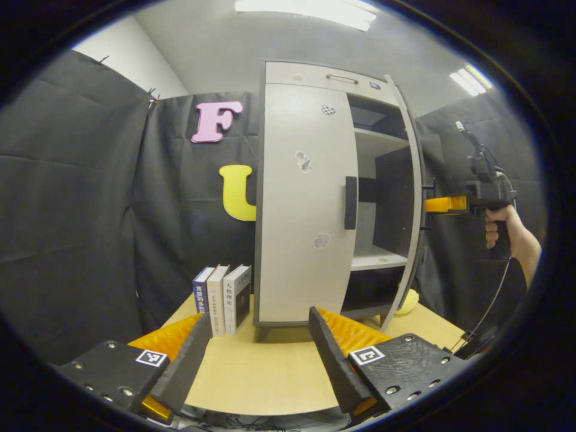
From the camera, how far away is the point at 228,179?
960 millimetres

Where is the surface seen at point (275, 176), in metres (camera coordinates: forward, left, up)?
(0.489, 0.032, 0.118)

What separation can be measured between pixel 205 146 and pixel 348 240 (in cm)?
91.1

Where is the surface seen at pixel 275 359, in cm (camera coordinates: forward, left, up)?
(46.6, 1.5, -53.9)

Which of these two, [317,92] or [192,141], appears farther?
[192,141]

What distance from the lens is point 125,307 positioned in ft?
2.092

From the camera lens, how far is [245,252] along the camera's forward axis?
1000 millimetres

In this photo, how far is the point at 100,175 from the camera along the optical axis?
1.832ft

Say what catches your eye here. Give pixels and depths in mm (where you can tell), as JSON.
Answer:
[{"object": "black vertical handle", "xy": [350, 202], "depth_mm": 492}, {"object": "pale shoe cabinet", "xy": [303, 75], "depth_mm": 477}, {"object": "table", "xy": [258, 378]}]

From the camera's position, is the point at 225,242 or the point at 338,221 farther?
the point at 225,242

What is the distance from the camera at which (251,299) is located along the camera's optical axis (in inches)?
31.14

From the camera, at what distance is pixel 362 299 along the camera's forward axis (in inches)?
24.52

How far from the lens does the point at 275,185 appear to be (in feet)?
1.612

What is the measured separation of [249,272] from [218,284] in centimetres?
19.1

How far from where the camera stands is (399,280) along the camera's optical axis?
0.635 m

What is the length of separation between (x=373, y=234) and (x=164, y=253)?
3.619ft

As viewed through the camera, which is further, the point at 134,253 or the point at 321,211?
the point at 134,253

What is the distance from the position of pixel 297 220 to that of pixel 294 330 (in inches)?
20.59
